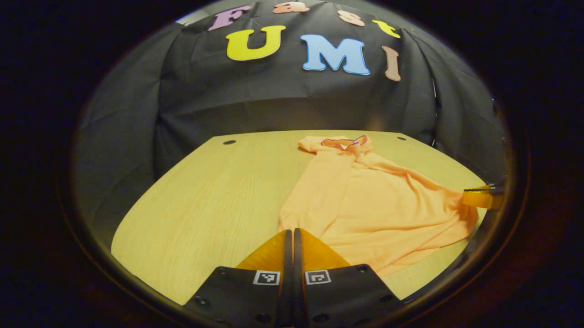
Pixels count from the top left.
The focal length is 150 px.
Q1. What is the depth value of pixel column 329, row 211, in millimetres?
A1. Pixel column 329, row 211 sits about 214 millimetres away.

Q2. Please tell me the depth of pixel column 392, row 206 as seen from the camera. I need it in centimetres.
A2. 20.9 centimetres.

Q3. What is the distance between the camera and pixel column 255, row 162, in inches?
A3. It's 15.6 inches away.

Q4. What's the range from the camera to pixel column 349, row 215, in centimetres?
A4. 20.4 centimetres, roughly.

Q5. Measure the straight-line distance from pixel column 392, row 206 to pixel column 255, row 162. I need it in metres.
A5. It comes to 0.352 metres.

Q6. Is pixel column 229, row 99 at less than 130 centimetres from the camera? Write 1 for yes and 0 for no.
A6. 1

